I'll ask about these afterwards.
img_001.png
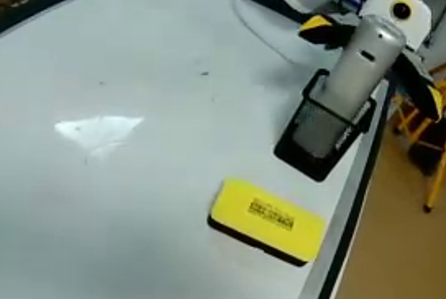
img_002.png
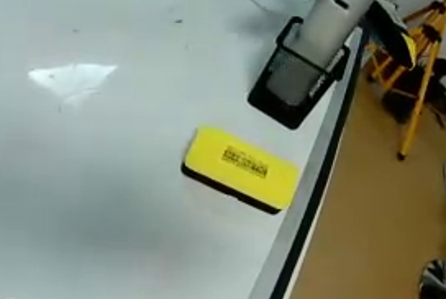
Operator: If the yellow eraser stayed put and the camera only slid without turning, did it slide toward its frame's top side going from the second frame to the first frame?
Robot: Yes
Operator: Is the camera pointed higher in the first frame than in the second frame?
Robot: Yes
